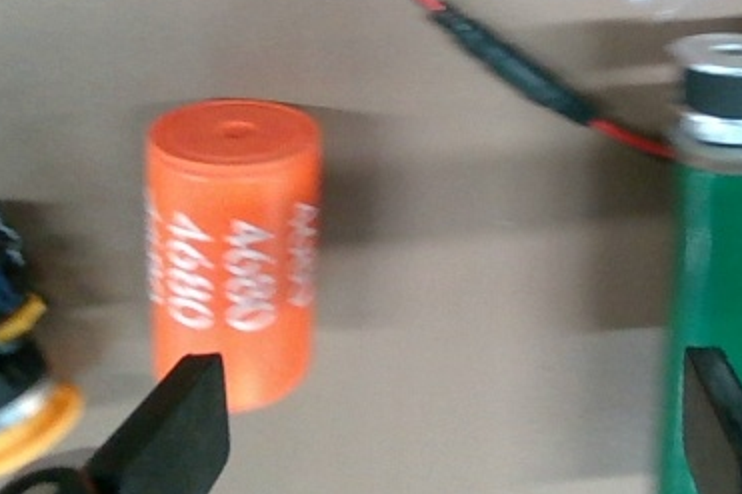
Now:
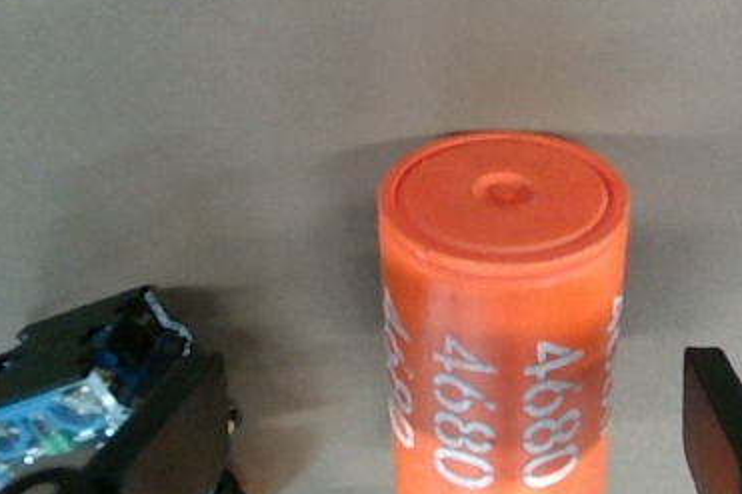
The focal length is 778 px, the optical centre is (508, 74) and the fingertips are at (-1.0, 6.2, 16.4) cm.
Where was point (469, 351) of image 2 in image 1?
[193, 224]
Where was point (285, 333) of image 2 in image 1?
[89, 241]
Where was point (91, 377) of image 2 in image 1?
out of view
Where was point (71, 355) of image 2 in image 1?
out of view
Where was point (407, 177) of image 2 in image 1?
[175, 119]
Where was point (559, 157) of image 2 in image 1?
[281, 115]
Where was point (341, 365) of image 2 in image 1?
[130, 269]
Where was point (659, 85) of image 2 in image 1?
[361, 76]
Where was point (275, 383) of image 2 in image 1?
[80, 281]
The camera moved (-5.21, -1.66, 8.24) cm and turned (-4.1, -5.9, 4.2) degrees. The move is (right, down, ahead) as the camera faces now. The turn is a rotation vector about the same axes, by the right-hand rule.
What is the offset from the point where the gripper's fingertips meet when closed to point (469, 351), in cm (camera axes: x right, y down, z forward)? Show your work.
Match in image 1: (193, 224)
Lens distortion: small
Corrected for the turn = (193, 224) rotated by (4.1, 5.9, -4.2) degrees = (295, 182)
Parallax in x = 295 - 469 = -174 px
Pixels from centre = 295 - 508 = -213 px
Depth = (focal length × move right - pixels from centre × move ahead) / parallax = (778 × (-5.21) - (-213) × 8.24) / (-174) = (-4053.38 - (-1755.12)) / (-174) = -2298.26 / (-174) = 13.2 cm
Right of the camera = (x - centre x) × depth / focal length = (469 - 508) × 13.2 / 778 = -0.7 cm
Down from the camera = (y - centre y) × depth / focal length = (351 - 74) × 13.2 / 778 = 4.7 cm
From the fingertips = (right, down, depth) - fingertips = (-0.7, 4.7, 13.2) - (-1.0, 6.2, 16.4) = (0.3, -1.5, -3.2) cm
Would closing now pinch that exact spot? maybe
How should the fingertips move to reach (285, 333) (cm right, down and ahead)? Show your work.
Match in image 1: (89, 241)
Lens distortion: small
Corrected for the turn = (89, 241) rotated by (4.1, 5.9, -4.2) degrees = (202, 203)
Parallax in y = 203 - 333 = -130 px
Pixels from centre = 203 - 74 = 129 px
Depth = (focal length × move down - pixels from centre × move ahead) / parallax = (778 × (-1.66) - 129 × 8.24) / (-130) = (-1291.48 - 1062.96) / (-130) = -2354.44 / (-130) = 18.1 cm
Right of the camera = (x - centre x) × depth / focal length = (285 - 508) × 18.1 / 778 = -5.2 cm
Down from the camera = (y - centre y) × depth / focal length = (333 - 74) × 18.1 / 778 = 6.0 cm
From the fingertips = (right, down, depth) - fingertips = (-5.2, 6.0, 18.1) - (-1.0, 6.2, 16.4) = (-4.2, -0.2, 1.7) cm
Would closing now pinch that exact spot? no
